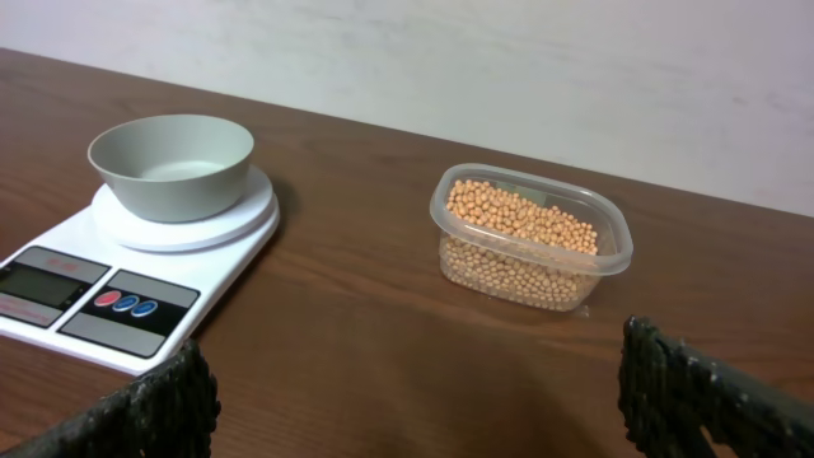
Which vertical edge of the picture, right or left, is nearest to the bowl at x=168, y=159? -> left
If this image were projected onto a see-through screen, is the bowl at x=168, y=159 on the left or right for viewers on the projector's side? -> left
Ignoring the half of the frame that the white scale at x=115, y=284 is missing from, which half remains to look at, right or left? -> left
